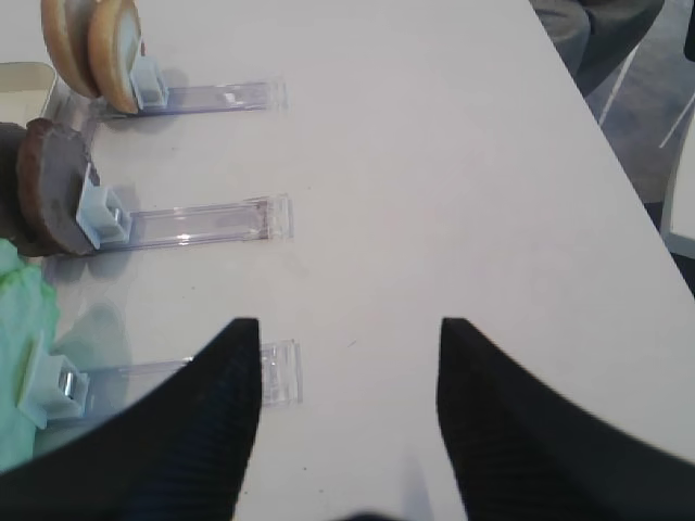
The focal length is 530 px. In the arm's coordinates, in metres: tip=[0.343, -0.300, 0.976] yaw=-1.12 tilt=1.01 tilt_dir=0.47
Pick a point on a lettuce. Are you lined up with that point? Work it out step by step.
Lettuce: at (22, 347)
Going straight down, the gripper lands at: (355, 515)
Error right in the picture ≈ -0.175 m
Error up in the picture ≈ 0.072 m
Picture right, in the arm's axes = (cos(yaw), sin(yaw)) = (cos(-1.12), sin(-1.12)) = (0.436, -0.900)
Picture up, in the arm's axes = (-sin(yaw), cos(yaw)) = (0.900, 0.436)
Move = error right × picture right + error up × picture up = -0.175 × (0.436, -0.900) + 0.072 × (0.900, 0.436) = (-0.011, 0.189) m
New position = tip + move = (0.343, -0.300) + (-0.011, 0.189) = (0.332, -0.111) m
Length of the move = √((-0.011)² + 0.189²) = 0.189 m
Lined up (within 0.02 m)? 0.189 ≥ 0.02, so no
